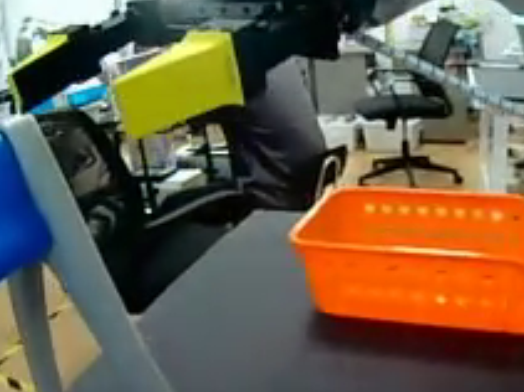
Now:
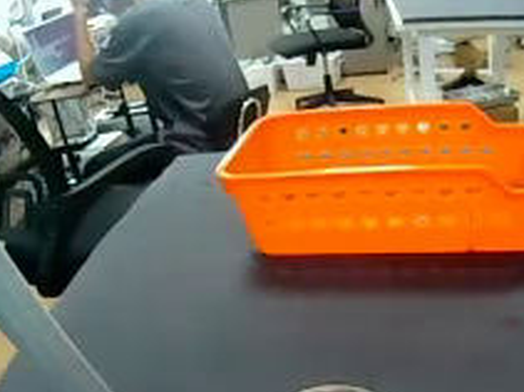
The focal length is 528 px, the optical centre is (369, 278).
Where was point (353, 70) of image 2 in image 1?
[431, 137]
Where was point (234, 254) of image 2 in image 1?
[298, 308]
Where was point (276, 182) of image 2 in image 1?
[341, 251]
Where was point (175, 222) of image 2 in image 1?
[247, 271]
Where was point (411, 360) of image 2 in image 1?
out of view
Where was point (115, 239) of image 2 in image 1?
[191, 278]
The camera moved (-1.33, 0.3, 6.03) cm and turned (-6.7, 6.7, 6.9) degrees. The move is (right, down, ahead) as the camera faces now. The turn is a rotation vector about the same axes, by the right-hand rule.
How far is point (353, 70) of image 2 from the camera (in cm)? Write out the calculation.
In image 1: (431, 137)
Lens distortion: too large to triangulate
Estimated depth ≈ 371.9 cm
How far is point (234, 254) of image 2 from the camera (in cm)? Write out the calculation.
In image 1: (298, 308)
Lens distortion: small
Corrected for the turn = (298, 308) rotated by (6.7, -6.7, -6.9) degrees = (234, 259)
Shift in y = 259 - 254 = 5 px, too small to triangulate
Estimated depth ≈ 48.5 cm
